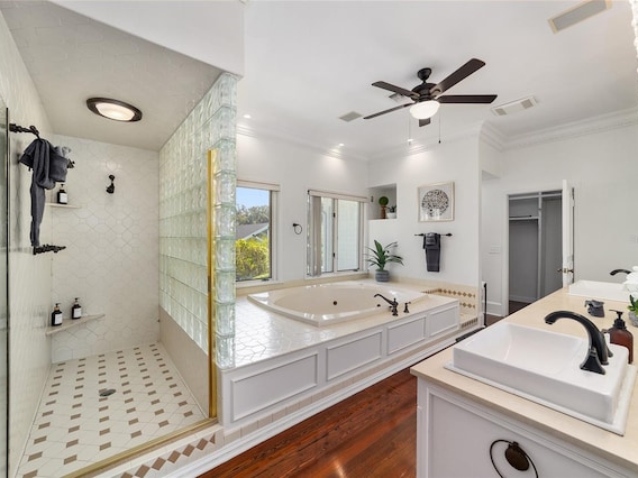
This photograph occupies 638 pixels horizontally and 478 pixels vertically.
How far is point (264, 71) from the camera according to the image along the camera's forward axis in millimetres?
2477

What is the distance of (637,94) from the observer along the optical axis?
2.95 m

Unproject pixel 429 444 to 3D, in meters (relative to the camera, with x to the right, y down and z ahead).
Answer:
(0.41, 0.77, 1.06)

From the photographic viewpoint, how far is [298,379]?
2014mm

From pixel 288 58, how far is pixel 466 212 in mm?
2962

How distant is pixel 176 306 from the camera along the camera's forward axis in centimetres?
250

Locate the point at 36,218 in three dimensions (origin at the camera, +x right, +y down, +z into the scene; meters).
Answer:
(-1.69, -0.12, 1.63)

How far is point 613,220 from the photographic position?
11.4ft

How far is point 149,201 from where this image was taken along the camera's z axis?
3.11m

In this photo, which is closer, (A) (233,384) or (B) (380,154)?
(A) (233,384)

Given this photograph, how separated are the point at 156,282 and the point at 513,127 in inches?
194

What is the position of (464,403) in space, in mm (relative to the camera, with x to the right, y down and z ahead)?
(494, 561, 974)

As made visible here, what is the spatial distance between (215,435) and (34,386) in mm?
1355

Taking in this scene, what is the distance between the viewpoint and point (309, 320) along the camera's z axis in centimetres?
252

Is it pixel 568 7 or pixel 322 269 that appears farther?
pixel 322 269

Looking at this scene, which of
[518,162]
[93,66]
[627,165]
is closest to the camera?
[93,66]

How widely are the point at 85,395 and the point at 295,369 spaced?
64.3 inches

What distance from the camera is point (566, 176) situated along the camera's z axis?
3.79 m

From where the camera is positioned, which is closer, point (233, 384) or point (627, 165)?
point (233, 384)

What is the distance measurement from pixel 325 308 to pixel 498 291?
108 inches

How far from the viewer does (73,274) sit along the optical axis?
271 centimetres

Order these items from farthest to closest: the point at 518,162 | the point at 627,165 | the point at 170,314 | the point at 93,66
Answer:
the point at 518,162
the point at 627,165
the point at 170,314
the point at 93,66

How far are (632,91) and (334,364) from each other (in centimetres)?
394
